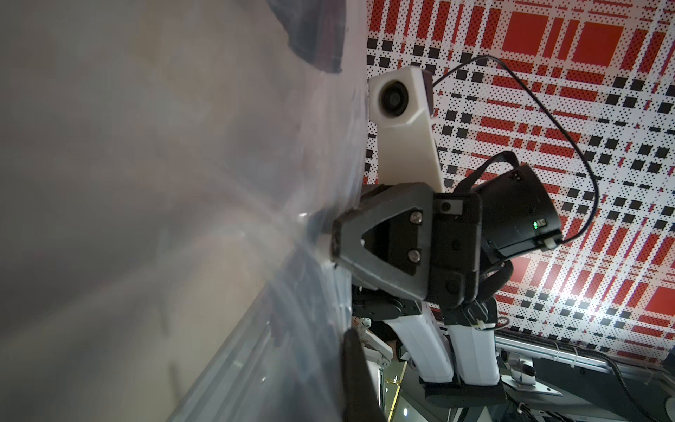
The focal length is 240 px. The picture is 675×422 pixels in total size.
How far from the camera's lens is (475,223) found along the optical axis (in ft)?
0.49

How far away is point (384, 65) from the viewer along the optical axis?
0.53 metres

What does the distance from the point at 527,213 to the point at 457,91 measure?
1.391 ft

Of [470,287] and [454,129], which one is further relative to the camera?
[454,129]

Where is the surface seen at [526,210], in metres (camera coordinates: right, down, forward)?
(0.155, 0.002, 0.197)

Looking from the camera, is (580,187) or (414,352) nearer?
(414,352)

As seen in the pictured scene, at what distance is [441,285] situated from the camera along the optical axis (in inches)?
5.69

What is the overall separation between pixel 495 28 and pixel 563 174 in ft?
1.11

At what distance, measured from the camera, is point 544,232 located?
0.19 m

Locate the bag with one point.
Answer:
(299,310)

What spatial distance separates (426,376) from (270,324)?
0.43m

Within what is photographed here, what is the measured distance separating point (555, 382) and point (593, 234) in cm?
39.6

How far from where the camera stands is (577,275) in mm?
593

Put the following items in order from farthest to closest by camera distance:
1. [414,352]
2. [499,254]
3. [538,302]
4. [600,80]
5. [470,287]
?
[538,302], [600,80], [414,352], [499,254], [470,287]

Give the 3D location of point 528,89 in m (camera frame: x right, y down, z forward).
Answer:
(0.405, -0.239, 0.505)

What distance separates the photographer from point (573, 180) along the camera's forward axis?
1.769 feet

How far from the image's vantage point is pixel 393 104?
169mm

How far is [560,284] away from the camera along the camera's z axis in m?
0.60
